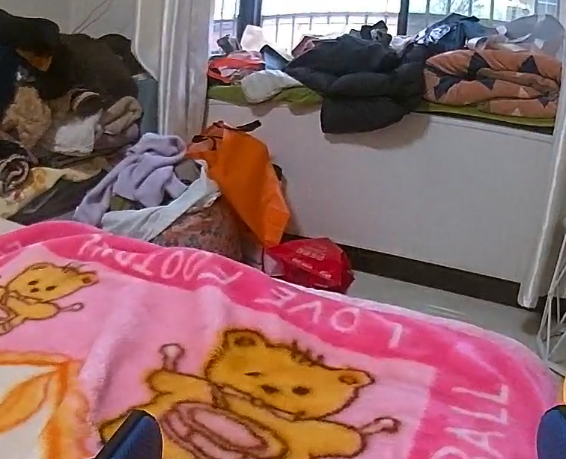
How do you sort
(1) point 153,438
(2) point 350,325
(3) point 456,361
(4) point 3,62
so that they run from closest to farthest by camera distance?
(1) point 153,438 < (3) point 456,361 < (2) point 350,325 < (4) point 3,62

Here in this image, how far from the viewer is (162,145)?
157.9 centimetres

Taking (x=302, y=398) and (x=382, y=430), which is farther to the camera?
(x=302, y=398)

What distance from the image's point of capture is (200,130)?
197.7 cm

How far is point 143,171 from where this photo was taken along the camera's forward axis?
58.49 inches

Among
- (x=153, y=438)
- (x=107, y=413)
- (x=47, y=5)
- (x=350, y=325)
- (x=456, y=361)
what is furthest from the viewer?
(x=47, y=5)

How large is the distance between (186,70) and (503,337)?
171.7cm

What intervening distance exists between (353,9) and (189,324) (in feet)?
7.377

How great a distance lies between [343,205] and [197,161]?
1.896 feet

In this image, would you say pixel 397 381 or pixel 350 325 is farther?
pixel 350 325

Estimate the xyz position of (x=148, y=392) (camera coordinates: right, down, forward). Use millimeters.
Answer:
(-114, 129, 352)

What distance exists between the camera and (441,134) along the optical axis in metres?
1.507

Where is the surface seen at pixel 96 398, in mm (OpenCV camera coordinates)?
(-150, 126, 324)

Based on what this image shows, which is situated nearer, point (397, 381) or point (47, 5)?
point (397, 381)

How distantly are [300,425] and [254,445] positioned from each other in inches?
1.58

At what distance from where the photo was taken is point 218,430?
31.3cm

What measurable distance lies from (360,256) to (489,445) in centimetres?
150.8

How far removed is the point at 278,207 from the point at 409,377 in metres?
1.334

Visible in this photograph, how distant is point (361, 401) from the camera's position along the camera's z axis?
351mm

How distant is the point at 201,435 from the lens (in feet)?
1.006

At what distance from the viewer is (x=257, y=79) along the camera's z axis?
1.817m

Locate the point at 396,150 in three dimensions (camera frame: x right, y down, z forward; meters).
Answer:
(0.398, -0.289, 1.606)

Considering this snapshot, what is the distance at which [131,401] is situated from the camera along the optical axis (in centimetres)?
33.9
